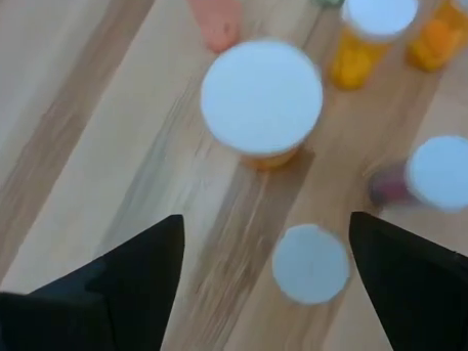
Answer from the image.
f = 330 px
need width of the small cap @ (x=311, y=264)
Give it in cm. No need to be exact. about 3 centimeters
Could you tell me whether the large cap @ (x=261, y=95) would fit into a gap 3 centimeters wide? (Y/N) N
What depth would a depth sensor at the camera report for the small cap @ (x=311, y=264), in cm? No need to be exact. about 12 centimeters
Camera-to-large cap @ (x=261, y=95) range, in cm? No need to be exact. about 12 centimeters
